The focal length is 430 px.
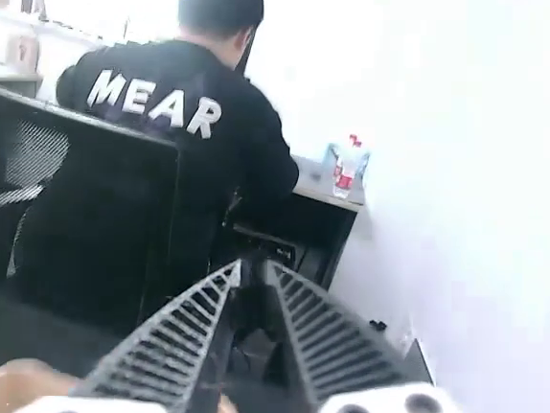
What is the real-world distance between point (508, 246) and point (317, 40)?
1304 mm

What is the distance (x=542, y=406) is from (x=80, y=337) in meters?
0.736

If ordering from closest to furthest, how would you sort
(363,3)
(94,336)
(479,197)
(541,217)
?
(94,336) → (541,217) → (479,197) → (363,3)

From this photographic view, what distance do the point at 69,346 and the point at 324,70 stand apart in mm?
1712

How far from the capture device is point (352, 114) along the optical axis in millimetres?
1962

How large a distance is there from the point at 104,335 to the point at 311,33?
5.544ft

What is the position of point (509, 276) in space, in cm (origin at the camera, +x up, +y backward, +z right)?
(-14.2, -89.3, 47.8)

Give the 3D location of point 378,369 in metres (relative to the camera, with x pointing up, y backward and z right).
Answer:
(-0.033, -0.088, 0.021)

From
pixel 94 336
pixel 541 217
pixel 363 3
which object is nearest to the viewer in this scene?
pixel 94 336

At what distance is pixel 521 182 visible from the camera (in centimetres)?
92.4

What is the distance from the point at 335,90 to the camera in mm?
1953

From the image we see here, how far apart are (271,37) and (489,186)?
4.022ft

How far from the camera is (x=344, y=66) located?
6.305 feet

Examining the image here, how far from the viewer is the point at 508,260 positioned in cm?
90.5

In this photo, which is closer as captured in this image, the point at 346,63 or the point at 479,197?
the point at 479,197

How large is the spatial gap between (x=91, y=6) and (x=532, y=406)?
2.333m

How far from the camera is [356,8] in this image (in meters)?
1.859

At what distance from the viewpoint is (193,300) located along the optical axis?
0.111 m

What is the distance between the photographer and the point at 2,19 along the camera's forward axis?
2037 mm

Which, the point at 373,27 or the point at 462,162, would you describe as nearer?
the point at 462,162

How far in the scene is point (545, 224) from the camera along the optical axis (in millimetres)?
826

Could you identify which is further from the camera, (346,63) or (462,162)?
(346,63)

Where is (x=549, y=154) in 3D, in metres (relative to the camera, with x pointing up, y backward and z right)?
(0.103, -0.862, 0.544)
